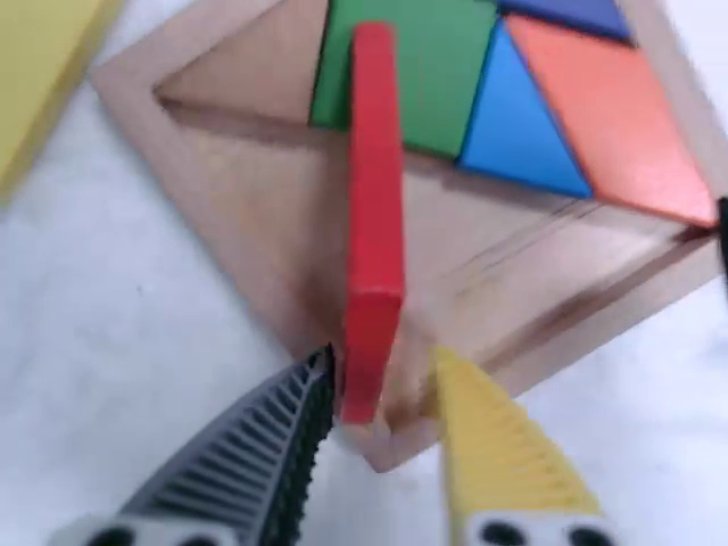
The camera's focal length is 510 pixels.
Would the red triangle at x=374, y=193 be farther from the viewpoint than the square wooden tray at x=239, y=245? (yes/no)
No.

